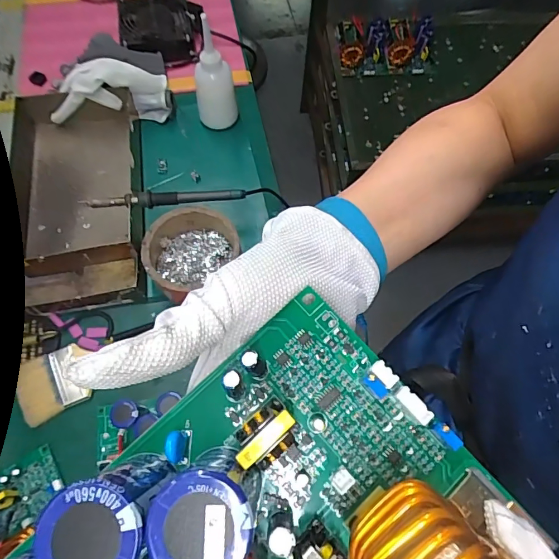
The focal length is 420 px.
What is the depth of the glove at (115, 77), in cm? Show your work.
Edge pixels: (51, 113), (171, 111)
True size ≈ 18.3 cm
Apparent size = √((171 − 51)² + (113 − 111)²) = 120 px
Depth = focal length × true size / apparent size = 420 × 18.3 / 120 = 64.0 cm
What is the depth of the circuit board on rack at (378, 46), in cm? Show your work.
Edge pixels: (334, 36), (433, 36)
True size ≈ 27.7 cm
Apparent size = 433 − 334 = 99 px
Depth = focal length × true size / apparent size = 420 × 27.7 / 99 = 117.5 cm
